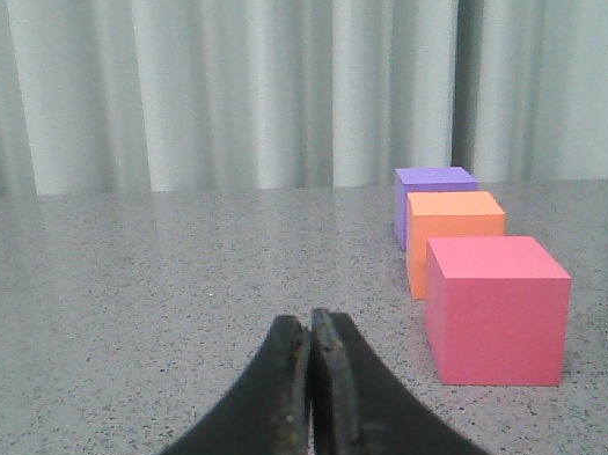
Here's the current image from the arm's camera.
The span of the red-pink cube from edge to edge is 74 millimetres.
